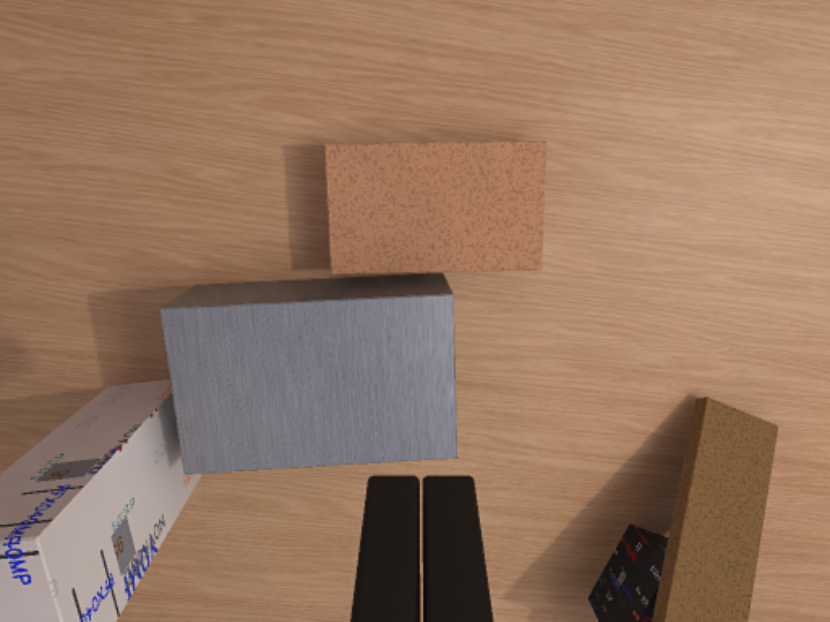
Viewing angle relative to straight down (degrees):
14
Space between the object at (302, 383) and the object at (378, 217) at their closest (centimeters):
0.5
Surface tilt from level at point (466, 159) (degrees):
0
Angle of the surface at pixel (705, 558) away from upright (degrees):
62
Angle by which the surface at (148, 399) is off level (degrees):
90
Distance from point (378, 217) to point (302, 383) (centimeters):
9.9
